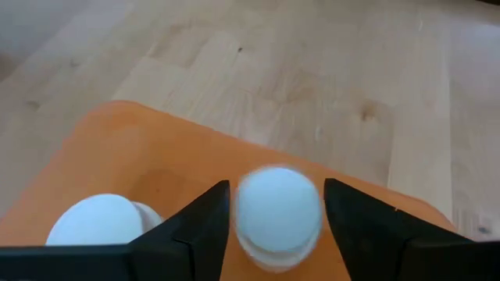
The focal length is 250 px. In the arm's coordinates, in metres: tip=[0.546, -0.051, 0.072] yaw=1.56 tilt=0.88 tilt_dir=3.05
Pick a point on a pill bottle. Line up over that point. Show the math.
Pill bottle: at (279, 212)
Where the gripper would land: (275, 187)
Error right in the picture ~ -0.002 m
Error up in the picture ~ -0.015 m
Picture right, in the arm's axes = (cos(yaw), sin(yaw)) = (cos(1.56), sin(1.56)) = (0.011, 1.000)
Picture up, in the arm's axes = (-sin(yaw), cos(yaw)) = (-1.000, 0.011)
Move = error right * picture right + error up * picture up = -0.002 * (0.011, 1.000) + (-0.015) * (-1.000, 0.011) = (0.015, -0.002) m
Target = tip + move = (0.546, -0.051) + (0.015, -0.002) = (0.561, -0.053) m
Length of the move = sqrt(0.015**2 + (-0.002)**2) = 0.015 m
Lined up before moving (within 0.02 m)? 0.015 < 0.02, so yes
